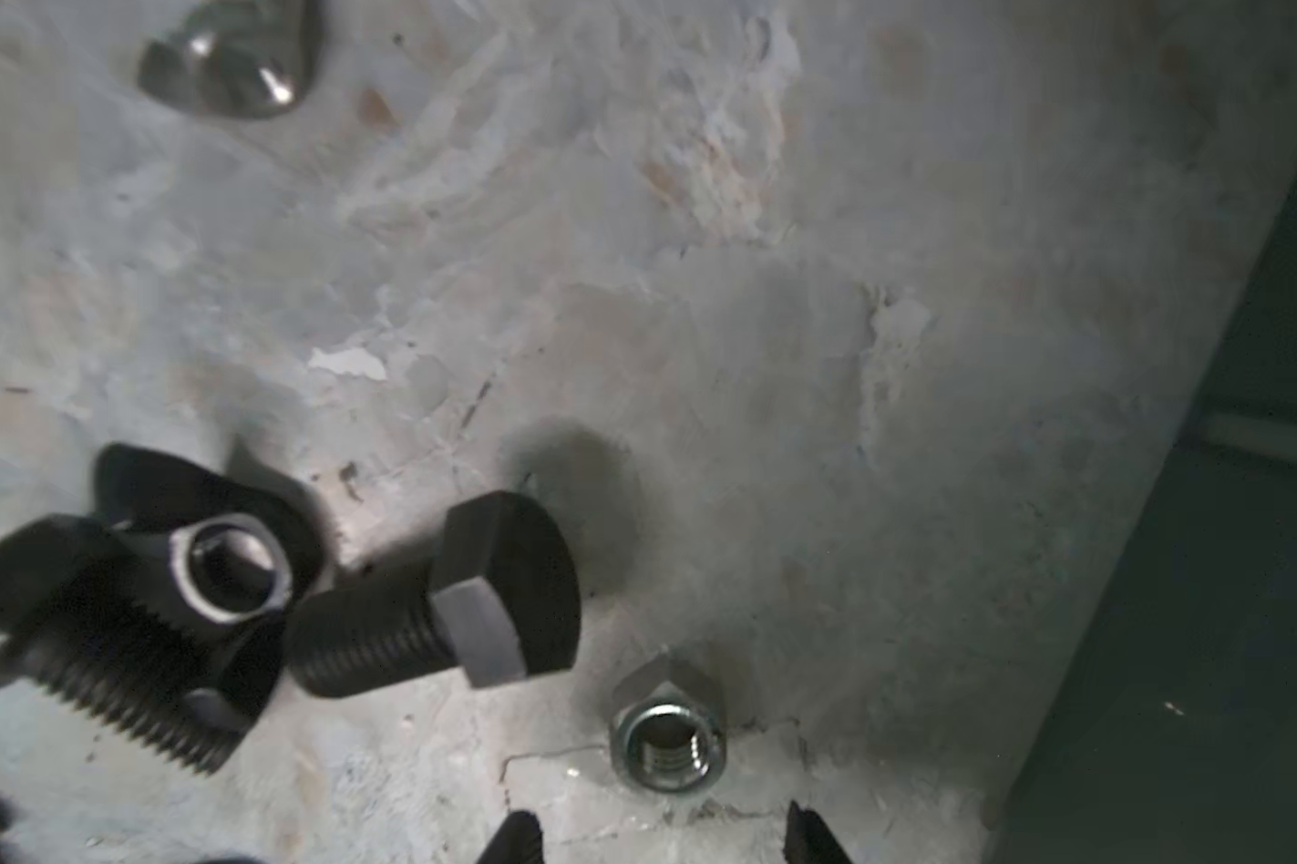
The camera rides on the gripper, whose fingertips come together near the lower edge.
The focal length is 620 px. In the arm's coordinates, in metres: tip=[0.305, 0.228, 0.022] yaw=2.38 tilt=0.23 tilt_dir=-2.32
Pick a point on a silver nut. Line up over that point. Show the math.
Silver nut: at (665, 734)
Where the gripper would land: (643, 806)
Error right in the picture: about 0.003 m
Error up in the picture: about 0.011 m
Picture right, in the arm's axes = (cos(yaw), sin(yaw)) = (cos(2.38), sin(2.38)) = (-0.724, 0.690)
Picture up, in the arm's axes = (-sin(yaw), cos(yaw)) = (-0.690, -0.724)
Move = error right * picture right + error up * picture up = 0.003 * (-0.724, 0.690) + 0.011 * (-0.690, -0.724) = (-0.010, -0.006) m
Goal = tip + move = (0.305, 0.228) + (-0.010, -0.006) = (0.295, 0.222) m
Length of the move = sqrt((-0.010)^2 + (-0.006)^2) = 0.012 m
Lined up before moving (within 0.02 m)? 0.012 < 0.02, so yes
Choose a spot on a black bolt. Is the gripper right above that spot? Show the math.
Black bolt: at (483, 608)
Where the gripper would land: (643, 806)
Error right in the picture: about -0.020 m
Error up in the picture: about 0.040 m
Picture right, in the arm's axes = (cos(yaw), sin(yaw)) = (cos(2.38), sin(2.38)) = (-0.724, 0.690)
Picture up, in the arm's axes = (-sin(yaw), cos(yaw)) = (-0.690, -0.724)
Move = error right * picture right + error up * picture up = -0.020 * (-0.724, 0.690) + 0.040 * (-0.690, -0.724) = (-0.013, -0.043) m
Goal = tip + move = (0.305, 0.228) + (-0.013, -0.043) = (0.292, 0.185) m
Length of the move = sqrt((-0.013)^2 + (-0.043)^2) = 0.045 m
Lined up (within 0.02 m)? 0.045 >= 0.02, so no
